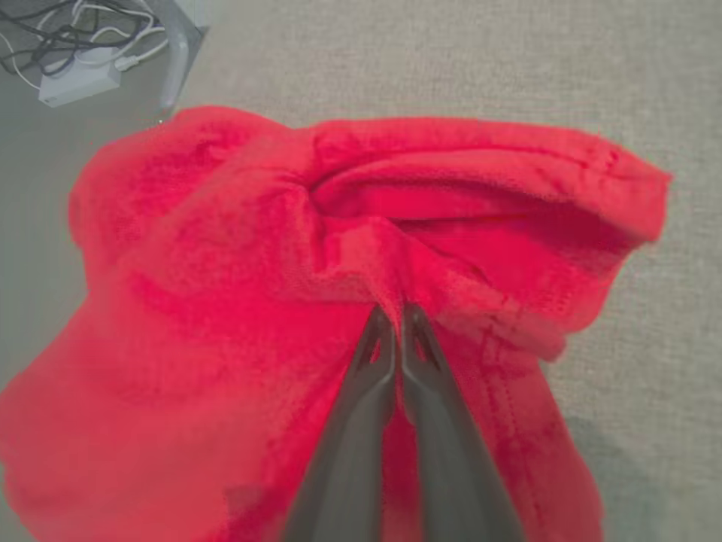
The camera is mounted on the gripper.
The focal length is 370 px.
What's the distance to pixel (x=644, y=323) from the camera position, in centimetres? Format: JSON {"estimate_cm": 11.7}
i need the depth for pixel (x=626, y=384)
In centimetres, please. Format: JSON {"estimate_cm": 11.3}
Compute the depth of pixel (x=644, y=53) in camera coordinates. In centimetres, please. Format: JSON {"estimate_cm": 15.3}
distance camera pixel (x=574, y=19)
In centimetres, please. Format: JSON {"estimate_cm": 17.0}
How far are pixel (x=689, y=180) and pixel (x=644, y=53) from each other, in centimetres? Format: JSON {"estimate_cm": 6.9}
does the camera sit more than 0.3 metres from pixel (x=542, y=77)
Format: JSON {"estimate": false}
